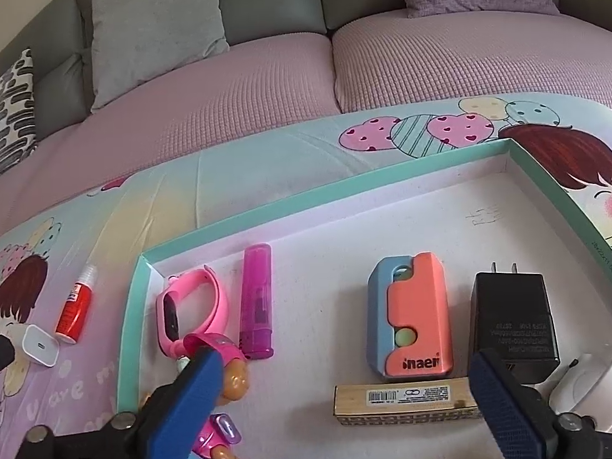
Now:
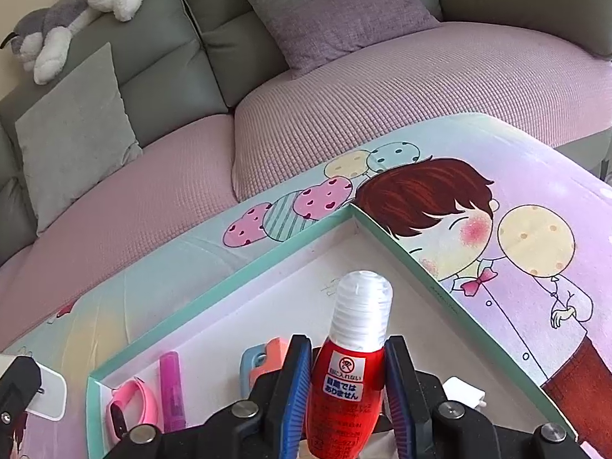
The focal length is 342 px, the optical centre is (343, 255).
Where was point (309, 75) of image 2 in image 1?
[427, 19]
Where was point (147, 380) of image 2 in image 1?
[221, 273]
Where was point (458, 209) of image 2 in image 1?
[601, 182]
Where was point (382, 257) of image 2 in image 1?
[531, 202]
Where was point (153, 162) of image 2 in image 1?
[241, 59]
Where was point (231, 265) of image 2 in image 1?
[350, 168]
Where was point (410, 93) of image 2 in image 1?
[538, 64]
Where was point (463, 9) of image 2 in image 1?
[583, 8]
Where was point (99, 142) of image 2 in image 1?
[184, 29]
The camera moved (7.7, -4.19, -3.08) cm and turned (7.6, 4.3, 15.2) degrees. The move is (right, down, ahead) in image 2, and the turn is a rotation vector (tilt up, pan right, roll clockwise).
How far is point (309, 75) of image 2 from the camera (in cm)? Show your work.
Match in image 1: (427, 19)
Lens distortion: too large to triangulate
Depth by eye ≈ 65.6 cm
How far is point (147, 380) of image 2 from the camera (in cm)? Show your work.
Match in image 1: (221, 273)
Lens distortion: too large to triangulate
Depth by eye ≈ 24.9 cm
